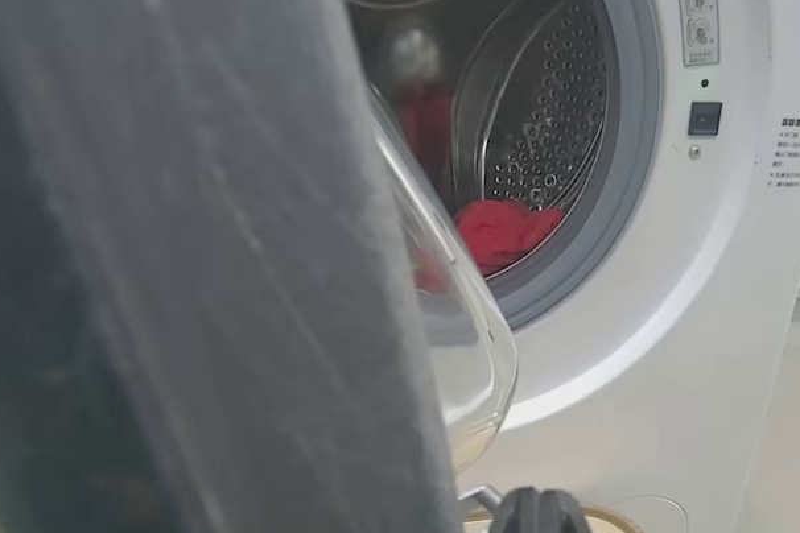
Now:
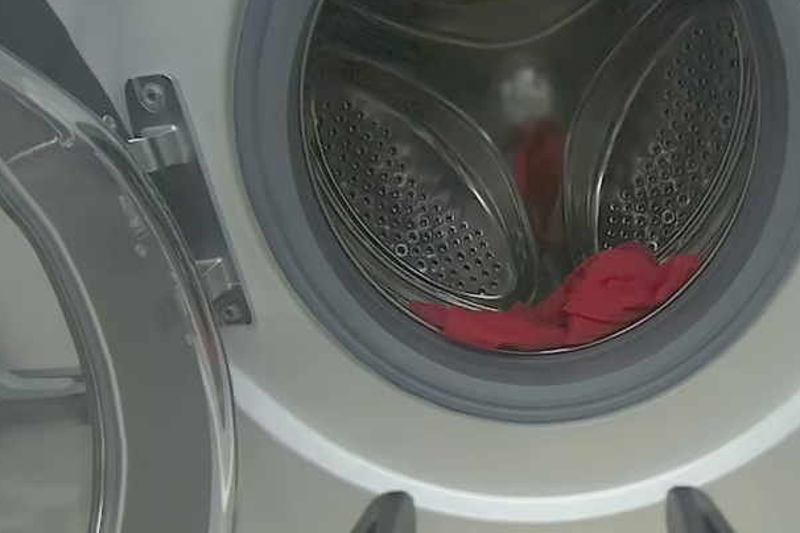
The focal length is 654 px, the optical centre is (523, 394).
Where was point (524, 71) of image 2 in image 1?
[413, 33]
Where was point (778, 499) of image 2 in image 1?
[622, 427]
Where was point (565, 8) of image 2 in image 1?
out of view
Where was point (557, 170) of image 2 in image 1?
[446, 131]
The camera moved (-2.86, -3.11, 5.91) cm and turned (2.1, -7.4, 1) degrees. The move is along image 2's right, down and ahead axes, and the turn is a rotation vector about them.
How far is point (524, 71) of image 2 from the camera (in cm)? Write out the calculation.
Match in image 1: (413, 33)
Lens distortion: small
With the camera's turn undone = (413, 33) rotated by (-2.1, 7.4, -1) degrees = (494, 69)
Disparity in x = 494 - 524 = -30 px
Pixels from centre = 494 - 523 = -29 px
Depth = (focal length · move right - pixels from centre · move ahead) / disparity = (654 · (-2.86) - (-29) · 5.91) / (-30) = (-1870.44 - (-171.39)) / (-30) = -1699.05 / (-30) = 56.6 cm
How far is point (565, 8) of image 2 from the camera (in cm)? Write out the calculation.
Match in image 1: out of view, so can't triangulate
Depth by eye ≈ 53.1 cm
